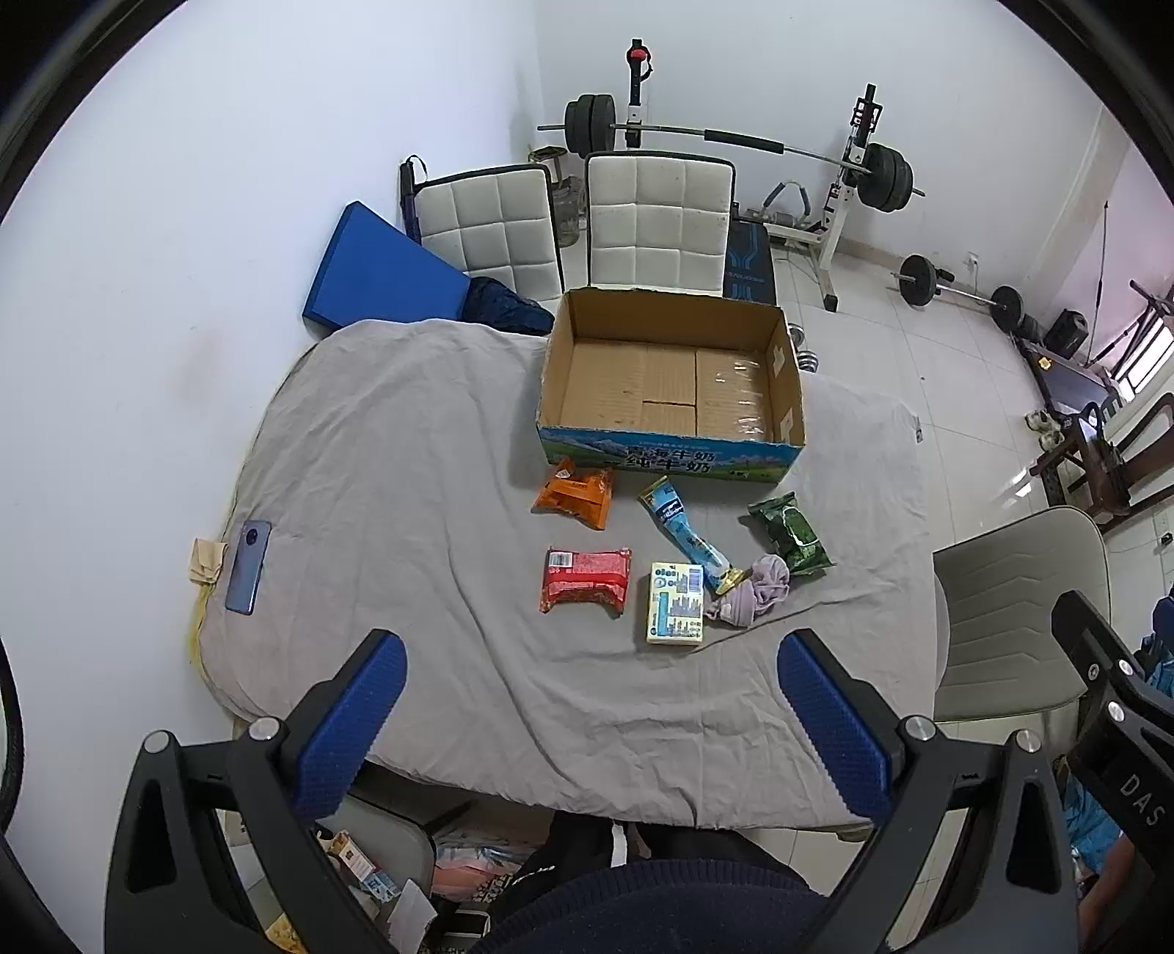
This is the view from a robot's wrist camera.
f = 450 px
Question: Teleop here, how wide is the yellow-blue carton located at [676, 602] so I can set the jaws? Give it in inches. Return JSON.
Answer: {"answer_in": 2.5}

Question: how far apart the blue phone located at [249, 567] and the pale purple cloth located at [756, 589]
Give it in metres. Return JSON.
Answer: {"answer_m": 0.739}

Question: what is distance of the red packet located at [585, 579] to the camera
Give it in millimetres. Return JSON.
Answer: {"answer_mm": 525}

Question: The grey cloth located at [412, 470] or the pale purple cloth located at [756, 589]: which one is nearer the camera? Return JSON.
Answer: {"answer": "pale purple cloth"}

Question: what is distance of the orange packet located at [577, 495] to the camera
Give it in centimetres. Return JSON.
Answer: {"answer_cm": 56.7}

